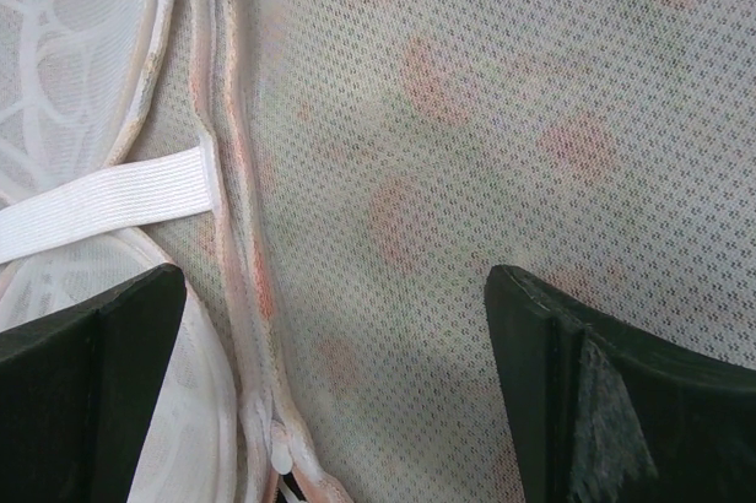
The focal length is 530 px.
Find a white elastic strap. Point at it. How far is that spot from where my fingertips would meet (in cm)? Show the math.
Where the fingertips would meet: pixel (333, 275), depth ~ 14.9 cm
White elastic strap: pixel (103, 201), depth ~ 18.6 cm
Ahead = object depth - fingertip depth = 18.6 - 14.9 = 3.7 cm
Right of the fingertips ~ -8.3 cm
Down from the fingertips ~ -2.1 cm
Total distance = sqrt(ahead**2 + right**2 + down**2) = sqrt(3.7**2 + (-8.3)**2 + (-2.1)**2) = 9.3 cm
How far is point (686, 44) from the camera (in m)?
0.134
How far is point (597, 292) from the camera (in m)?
0.143
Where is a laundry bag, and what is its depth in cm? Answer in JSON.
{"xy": [528, 99], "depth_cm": 15.2}
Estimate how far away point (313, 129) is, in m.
0.174
